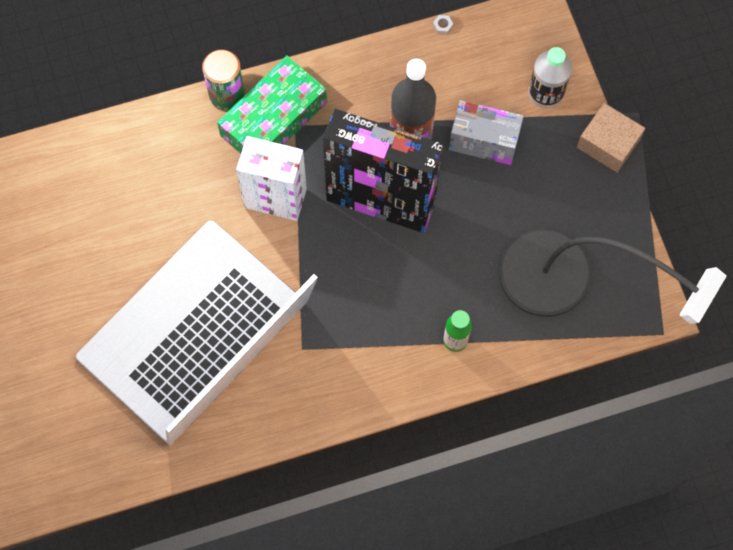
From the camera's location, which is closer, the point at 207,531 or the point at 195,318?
the point at 207,531

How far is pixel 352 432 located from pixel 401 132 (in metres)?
0.520

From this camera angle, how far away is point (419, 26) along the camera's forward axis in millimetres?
2718

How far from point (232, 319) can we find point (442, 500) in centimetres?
55.2

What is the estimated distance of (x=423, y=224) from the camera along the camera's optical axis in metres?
2.546

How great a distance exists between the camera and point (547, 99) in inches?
103.47

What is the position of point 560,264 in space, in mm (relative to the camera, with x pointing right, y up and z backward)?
(341, 18, -2551)

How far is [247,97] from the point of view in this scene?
2.603 metres

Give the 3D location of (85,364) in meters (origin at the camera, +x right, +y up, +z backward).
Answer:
(-0.483, -0.153, -2.497)

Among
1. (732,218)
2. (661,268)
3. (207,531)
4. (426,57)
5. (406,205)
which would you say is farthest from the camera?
(732,218)

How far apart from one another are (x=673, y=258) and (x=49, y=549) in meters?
1.497

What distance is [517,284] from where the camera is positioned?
253.9 centimetres

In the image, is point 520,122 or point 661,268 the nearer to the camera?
point 661,268

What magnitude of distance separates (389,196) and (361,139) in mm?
168

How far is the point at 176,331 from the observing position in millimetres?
2516

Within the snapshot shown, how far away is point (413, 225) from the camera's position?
256.7cm

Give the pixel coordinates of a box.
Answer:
(485, 132)

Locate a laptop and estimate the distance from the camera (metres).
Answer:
[191, 331], 2.515 metres

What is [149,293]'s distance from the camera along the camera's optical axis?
2.537 m
